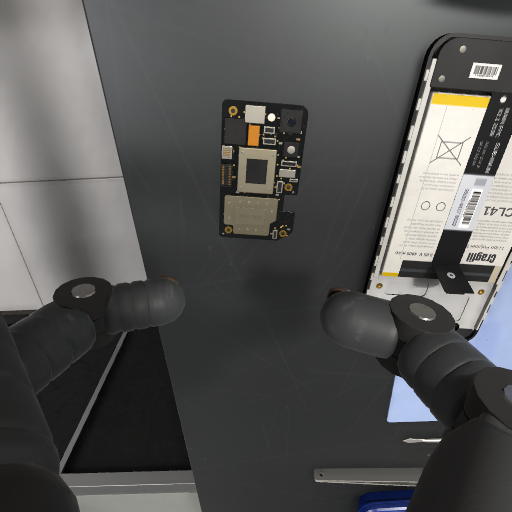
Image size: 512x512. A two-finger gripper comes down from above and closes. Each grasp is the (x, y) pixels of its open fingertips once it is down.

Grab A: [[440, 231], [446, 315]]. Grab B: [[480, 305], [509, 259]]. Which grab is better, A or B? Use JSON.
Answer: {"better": "A", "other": "misses"}

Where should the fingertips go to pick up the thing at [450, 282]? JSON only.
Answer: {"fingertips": [[435, 298], [458, 251]]}

